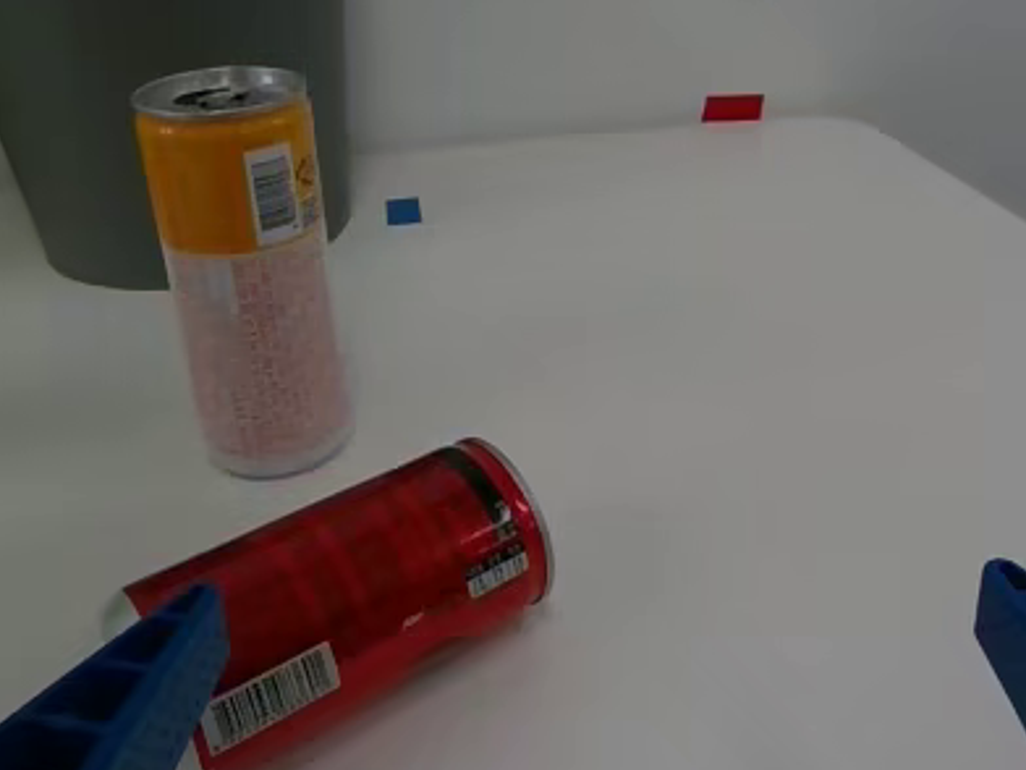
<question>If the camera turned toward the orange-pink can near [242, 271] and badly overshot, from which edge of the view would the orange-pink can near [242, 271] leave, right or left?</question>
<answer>Right</answer>
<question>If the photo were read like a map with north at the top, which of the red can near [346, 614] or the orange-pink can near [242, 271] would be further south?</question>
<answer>The red can</answer>
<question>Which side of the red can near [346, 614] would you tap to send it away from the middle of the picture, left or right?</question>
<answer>Right</answer>
